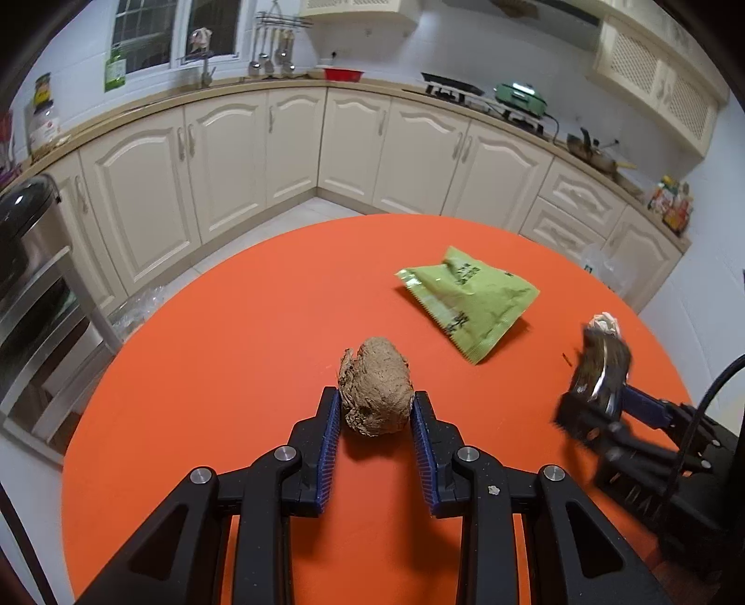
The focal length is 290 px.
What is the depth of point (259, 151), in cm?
103.2
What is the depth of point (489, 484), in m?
0.062
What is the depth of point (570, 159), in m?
0.825
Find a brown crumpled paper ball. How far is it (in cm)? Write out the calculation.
Position in the image: (377, 386)
Edges: (341, 394), (411, 379)
Apparent size = √((411 - 341)² + (394 - 379)²) = 72 px
Physical size ≈ 2.9 cm
Distance = focal length · physical size / apparent size = 290 · 2.9 / 72 = 11.7 cm
